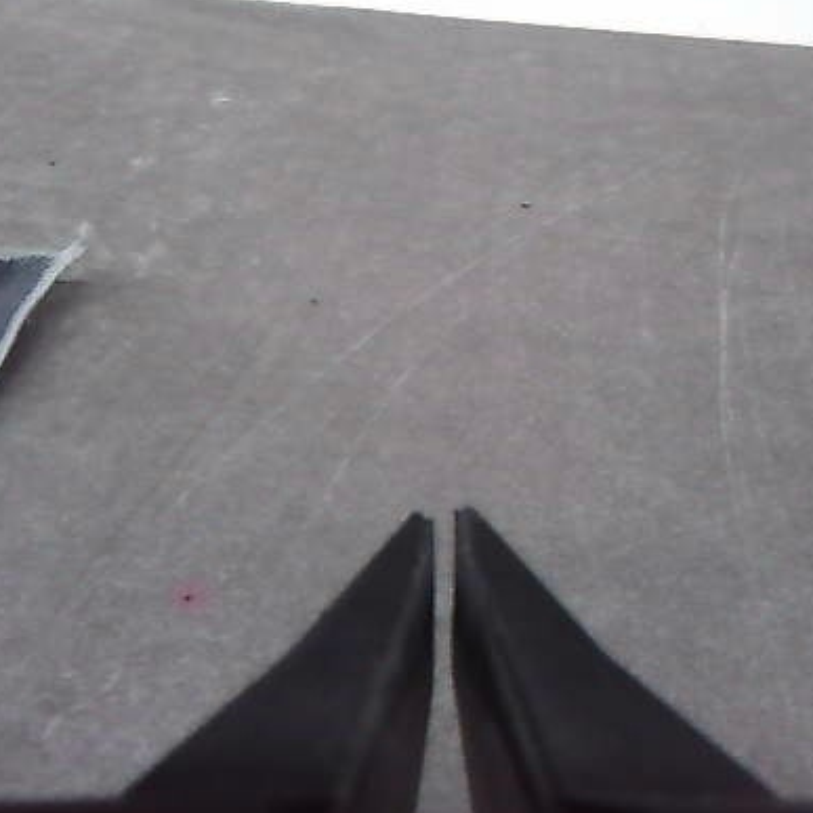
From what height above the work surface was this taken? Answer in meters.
0.205
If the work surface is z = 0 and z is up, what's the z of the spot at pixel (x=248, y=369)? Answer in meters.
0.000
